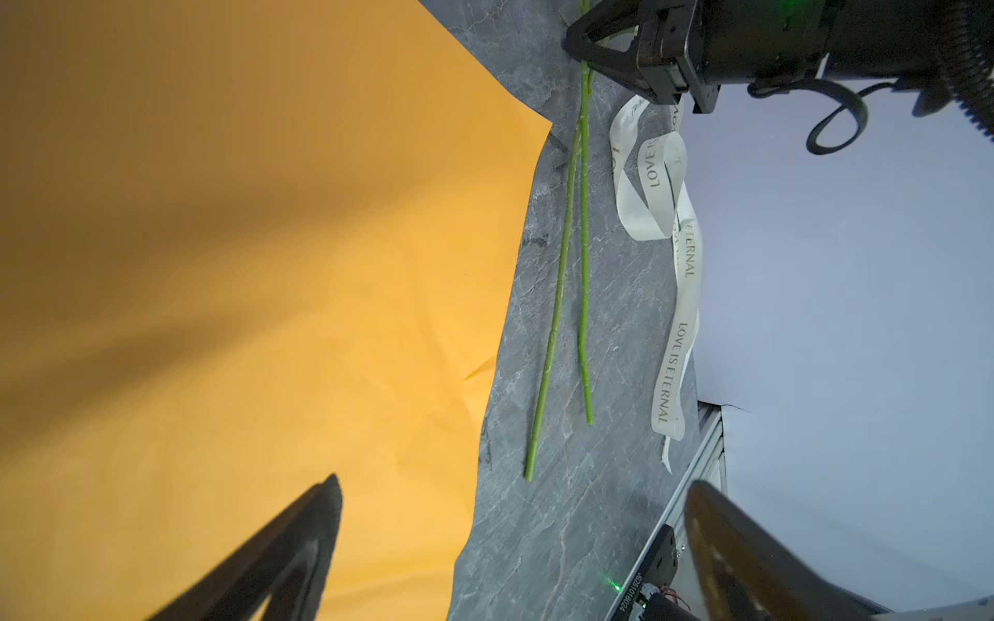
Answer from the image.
Q1. I need to line up with the cream ribbon at [686, 280]. How far sideways? [cm]
A1. 22 cm to the right, approximately.

Q2. How far in front of the tool tip does the cream ribbon at [686, 280] sit along the approach axis, ignoring sideways offset? [cm]
A2. 32 cm more.

